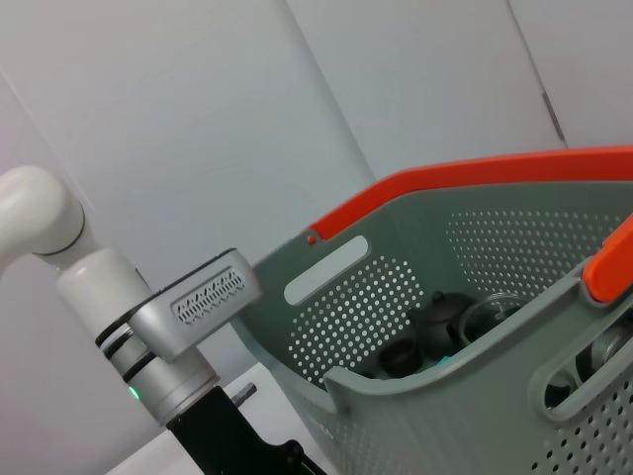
- Determine whether the spot at (x=365, y=50) is positioned at a distance of less than 100 cm from the camera. Yes or no?
= Yes.
- I'd like the distance from the camera to the spot at (x=235, y=155). [centimetres] A rough figure will do. Digits only.
= 83
- What distance is the spot at (x=235, y=374) from the camera at? [centimetres] A rough figure will do. Digits only.
= 88
- Can you tell if the spot at (x=610, y=392) is closer to the camera than the spot at (x=167, y=42)? Yes or no?
= Yes.
- The spot at (x=524, y=87) — depth? [centimetres] A rough figure will do. Digits only.
= 53
- From the camera, how far is the spot at (x=129, y=433)? [centimetres] A rough figure will do. Digits only.
= 84
